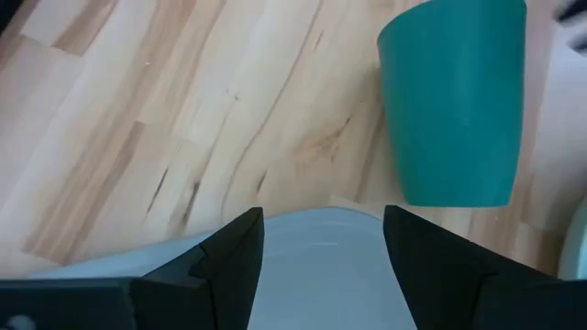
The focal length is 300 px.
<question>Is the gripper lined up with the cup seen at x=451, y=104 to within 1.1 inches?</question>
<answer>no</answer>
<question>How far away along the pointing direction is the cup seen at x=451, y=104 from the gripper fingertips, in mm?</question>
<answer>About 40 millimetres along the axis.</answer>
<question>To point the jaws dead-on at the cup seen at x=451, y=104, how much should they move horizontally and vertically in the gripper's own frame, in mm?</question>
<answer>It's 61 millimetres right and 37 millimetres up.</answer>
